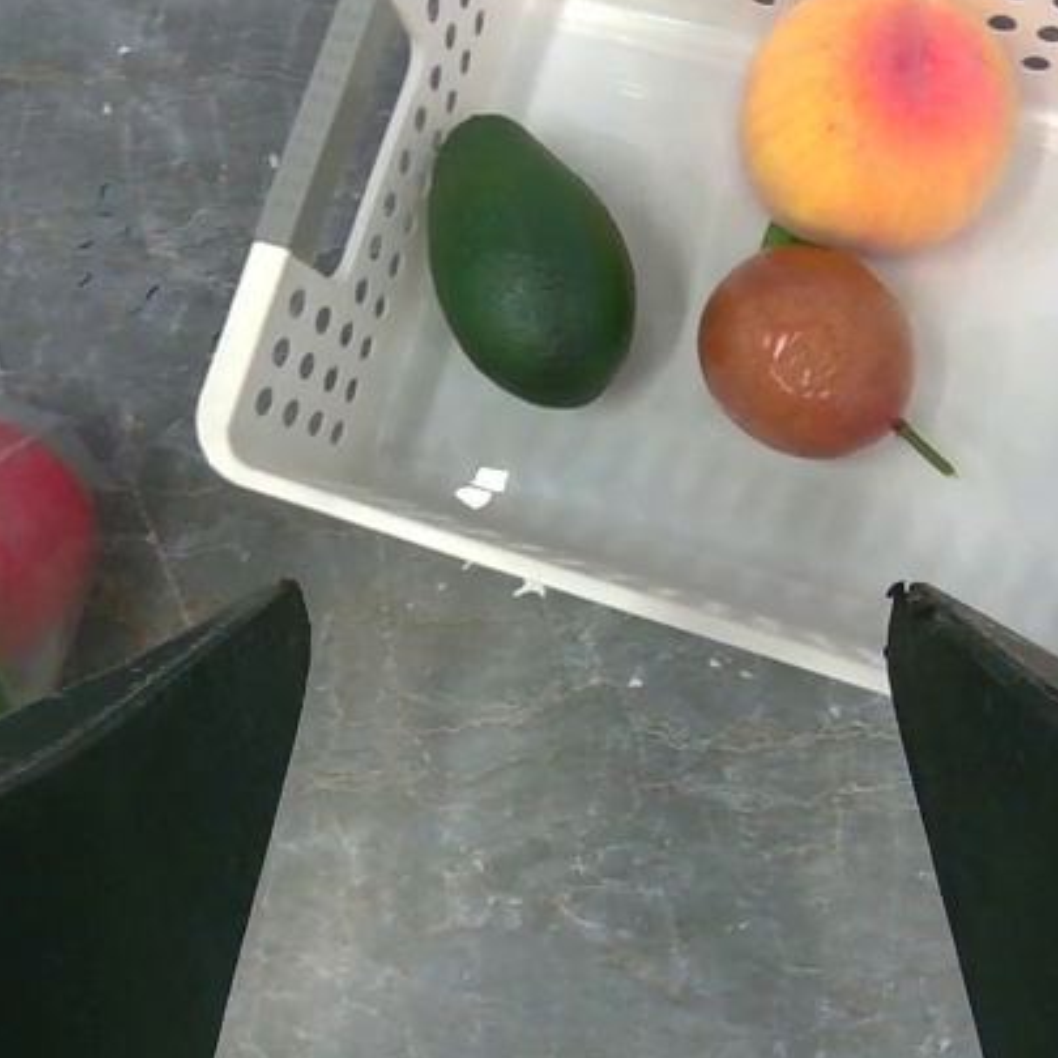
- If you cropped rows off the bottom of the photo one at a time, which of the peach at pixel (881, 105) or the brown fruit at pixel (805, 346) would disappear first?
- The brown fruit
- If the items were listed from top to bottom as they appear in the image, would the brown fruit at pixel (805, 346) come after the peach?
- Yes
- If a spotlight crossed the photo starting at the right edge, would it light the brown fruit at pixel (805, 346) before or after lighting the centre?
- Before
